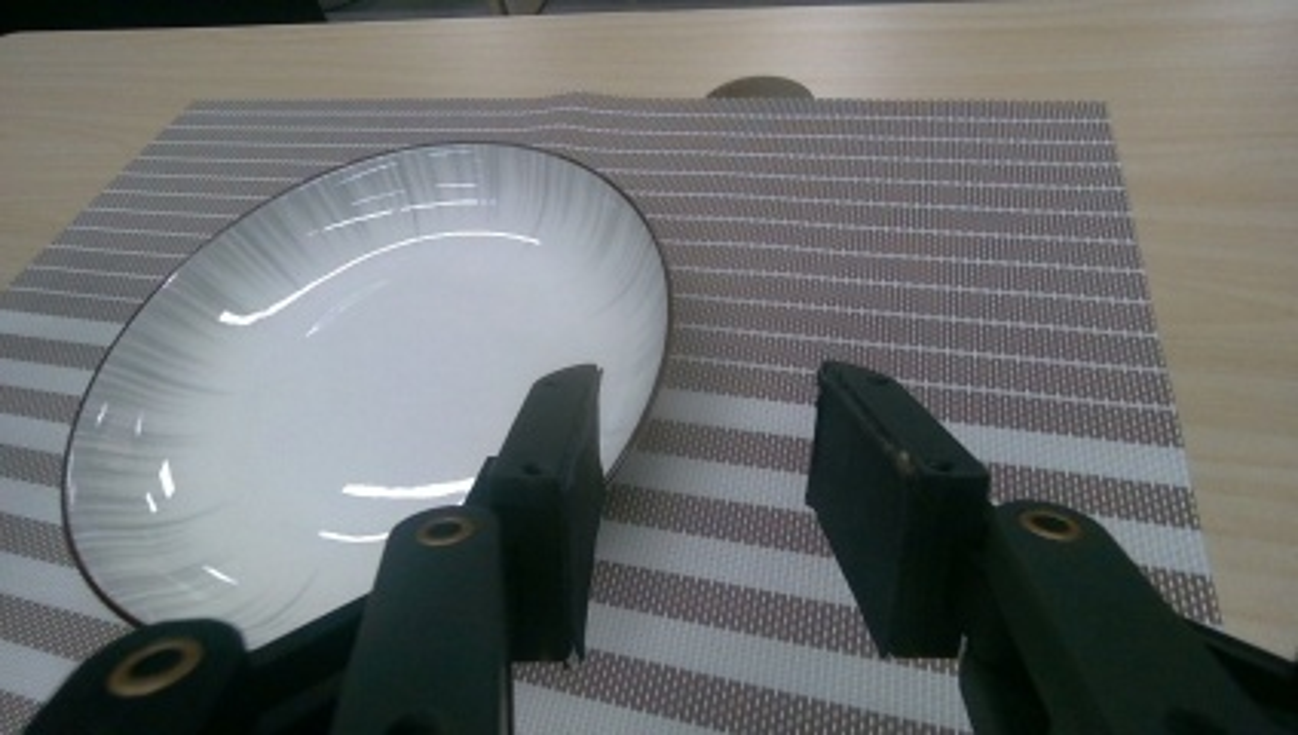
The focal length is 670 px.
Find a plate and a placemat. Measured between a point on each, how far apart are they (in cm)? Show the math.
Plate: at (368, 369), depth ≈ 23.4 cm
Placemat: at (919, 231), depth ≈ 23.3 cm
Gap across the image ≈ 20.0 cm
Depth gap = 23.4 − 23.3 = 0.1 cm
Straight-line distance = √(gap across the image² + depth gap²) = √(20.0² + 0.1²) = 20.0 cm
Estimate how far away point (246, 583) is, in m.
0.182
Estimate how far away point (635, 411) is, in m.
0.178
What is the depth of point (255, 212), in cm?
24.2
